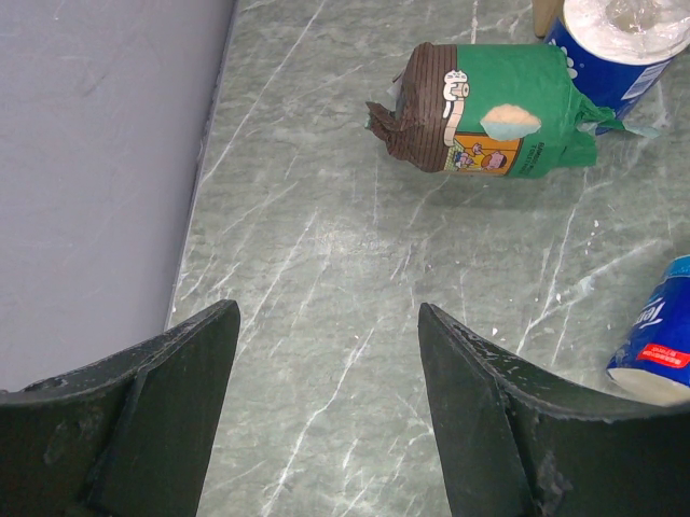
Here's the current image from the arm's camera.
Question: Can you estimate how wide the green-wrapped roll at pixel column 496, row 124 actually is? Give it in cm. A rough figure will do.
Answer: 11

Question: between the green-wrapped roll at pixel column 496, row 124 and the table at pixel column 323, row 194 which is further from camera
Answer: table

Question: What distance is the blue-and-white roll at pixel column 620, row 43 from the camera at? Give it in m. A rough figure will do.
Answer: 0.33

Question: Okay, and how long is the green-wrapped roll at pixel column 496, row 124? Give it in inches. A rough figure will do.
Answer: 8

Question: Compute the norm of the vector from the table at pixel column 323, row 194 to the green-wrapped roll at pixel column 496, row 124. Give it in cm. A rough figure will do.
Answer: 18

